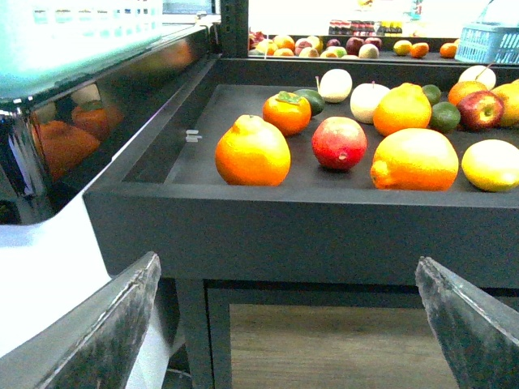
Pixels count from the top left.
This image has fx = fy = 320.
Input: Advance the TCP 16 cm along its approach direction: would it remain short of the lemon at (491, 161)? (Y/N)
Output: Y
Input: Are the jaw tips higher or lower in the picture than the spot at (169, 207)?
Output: The jaw tips are lower in the picture.
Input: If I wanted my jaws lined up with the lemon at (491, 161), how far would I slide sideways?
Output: About 0.268 m right, I think.
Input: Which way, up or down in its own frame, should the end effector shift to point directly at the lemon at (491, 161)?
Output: Shift down.
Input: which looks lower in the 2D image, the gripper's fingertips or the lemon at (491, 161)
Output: In the 2D image, the gripper's fingertips appear lower than the lemon at (491, 161).
